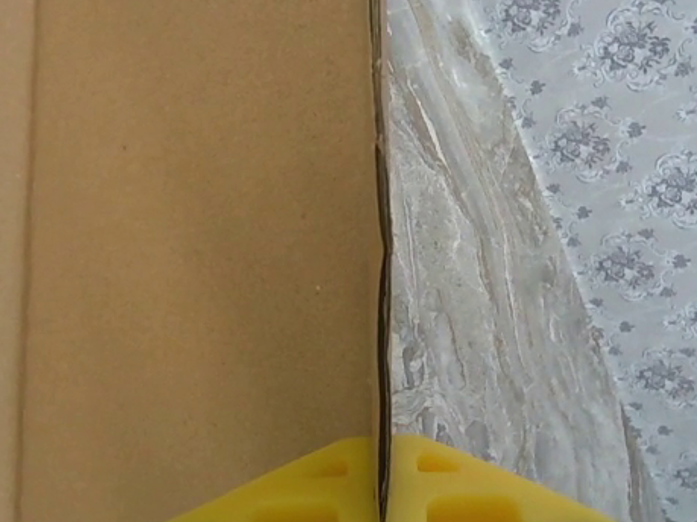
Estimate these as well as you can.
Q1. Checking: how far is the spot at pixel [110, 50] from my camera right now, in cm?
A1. 18.8 cm

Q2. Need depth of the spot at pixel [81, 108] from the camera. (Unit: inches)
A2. 7.8 in

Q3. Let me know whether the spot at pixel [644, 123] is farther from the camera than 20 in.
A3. no

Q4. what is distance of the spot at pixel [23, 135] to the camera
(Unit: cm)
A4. 22.3 cm

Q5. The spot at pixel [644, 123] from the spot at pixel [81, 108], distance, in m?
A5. 0.403 m

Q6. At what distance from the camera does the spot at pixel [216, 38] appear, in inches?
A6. 6.1 in

